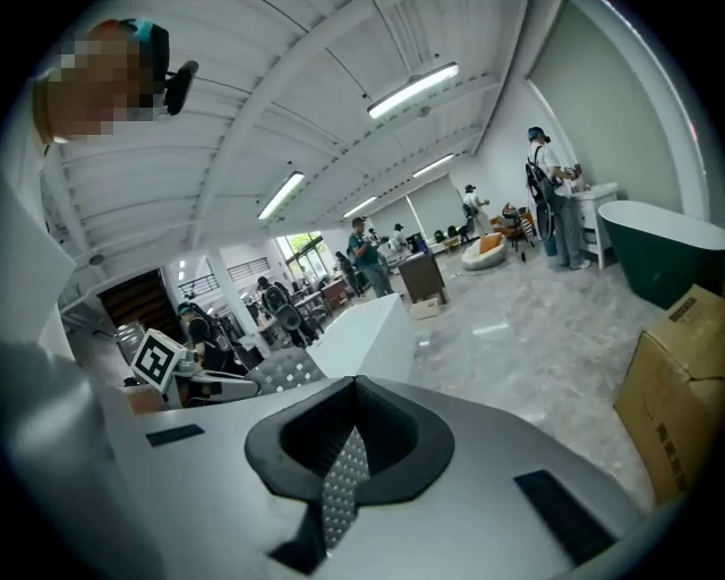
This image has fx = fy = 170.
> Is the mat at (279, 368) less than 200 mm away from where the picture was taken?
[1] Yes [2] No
2
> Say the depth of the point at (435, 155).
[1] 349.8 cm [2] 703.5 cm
1
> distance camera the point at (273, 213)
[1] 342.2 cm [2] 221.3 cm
1
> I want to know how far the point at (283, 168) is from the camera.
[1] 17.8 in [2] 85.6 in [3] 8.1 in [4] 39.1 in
2
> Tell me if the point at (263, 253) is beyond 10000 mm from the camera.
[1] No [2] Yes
1
